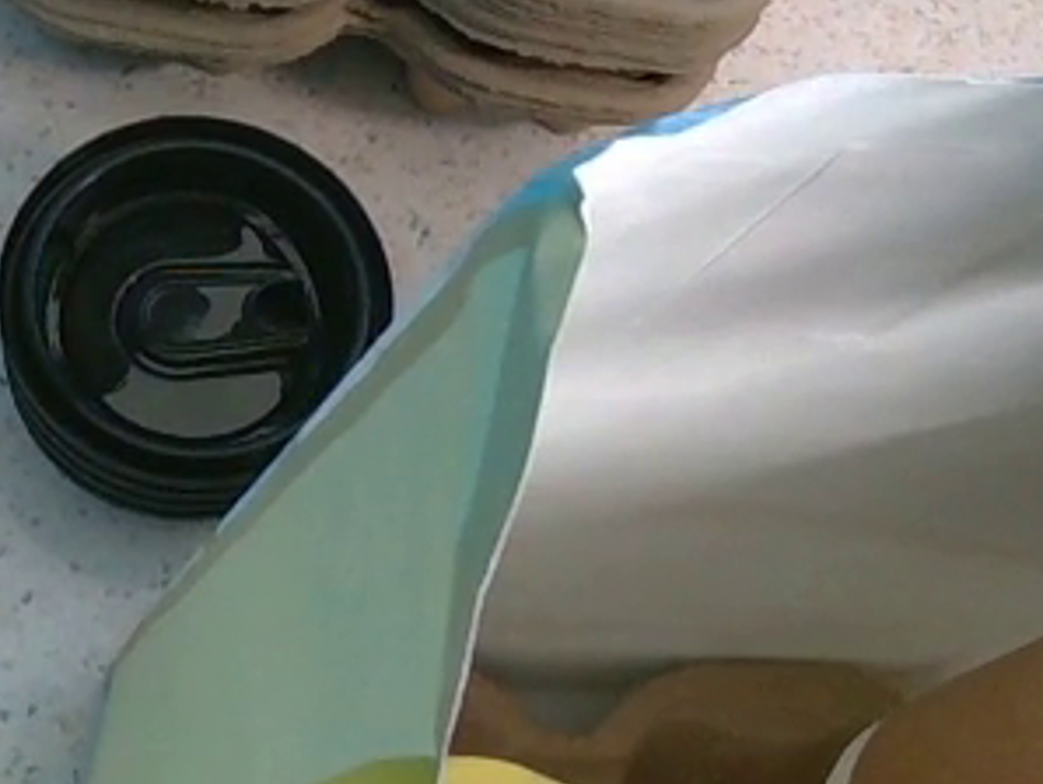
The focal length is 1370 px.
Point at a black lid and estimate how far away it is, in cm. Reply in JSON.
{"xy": [190, 267], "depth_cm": 33.2}
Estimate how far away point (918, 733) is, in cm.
22.6
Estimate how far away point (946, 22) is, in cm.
50.4
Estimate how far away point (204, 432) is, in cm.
32.2
